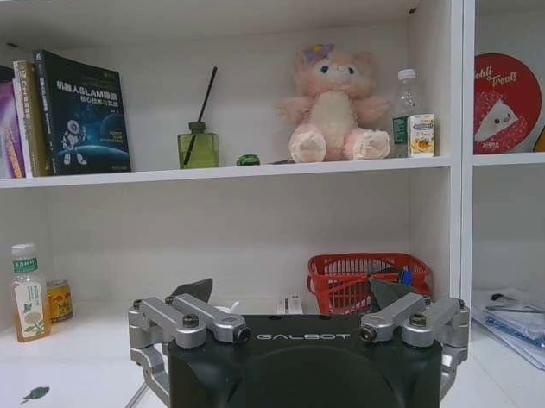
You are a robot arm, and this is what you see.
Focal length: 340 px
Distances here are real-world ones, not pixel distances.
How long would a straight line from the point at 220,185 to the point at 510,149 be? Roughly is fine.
64 cm
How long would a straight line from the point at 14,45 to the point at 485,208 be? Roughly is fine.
123 cm
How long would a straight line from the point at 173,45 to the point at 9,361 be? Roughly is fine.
76 cm
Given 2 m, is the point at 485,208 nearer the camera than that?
Yes
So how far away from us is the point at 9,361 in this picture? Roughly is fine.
63 cm
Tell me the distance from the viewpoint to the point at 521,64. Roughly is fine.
72 cm
